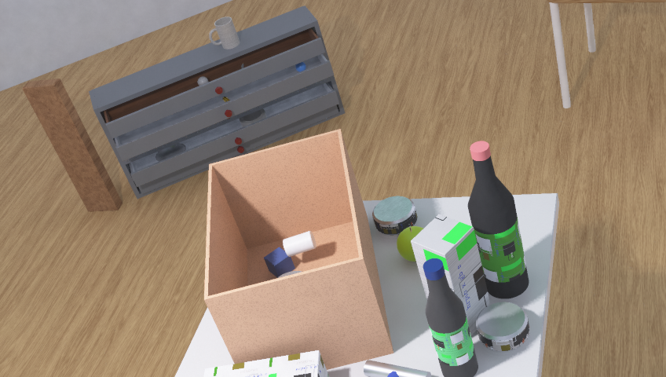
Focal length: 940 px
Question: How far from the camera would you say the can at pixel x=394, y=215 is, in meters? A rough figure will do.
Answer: 1.8 meters

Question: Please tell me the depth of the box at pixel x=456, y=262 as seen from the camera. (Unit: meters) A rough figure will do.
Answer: 1.5 meters

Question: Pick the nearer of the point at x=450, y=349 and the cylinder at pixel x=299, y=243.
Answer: the point at x=450, y=349

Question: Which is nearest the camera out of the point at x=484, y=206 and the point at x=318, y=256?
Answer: the point at x=484, y=206

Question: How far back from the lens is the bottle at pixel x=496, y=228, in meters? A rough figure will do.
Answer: 1.5 meters

